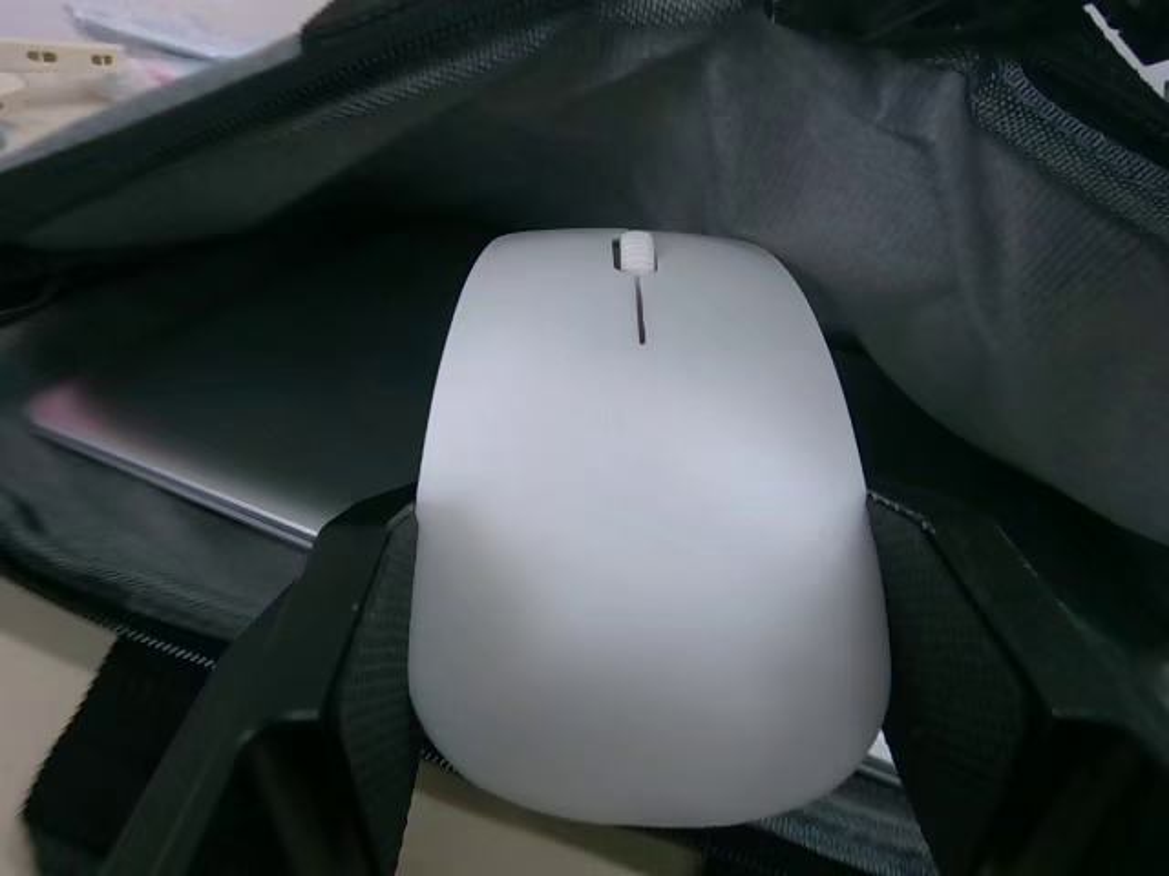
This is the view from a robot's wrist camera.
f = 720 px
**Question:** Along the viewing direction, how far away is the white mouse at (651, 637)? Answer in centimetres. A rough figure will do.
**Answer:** The range from the camera to the white mouse at (651, 637) is 7 centimetres.

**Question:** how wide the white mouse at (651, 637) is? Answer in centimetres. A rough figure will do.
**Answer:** From the image, the width of the white mouse at (651, 637) is estimated at 5 centimetres.

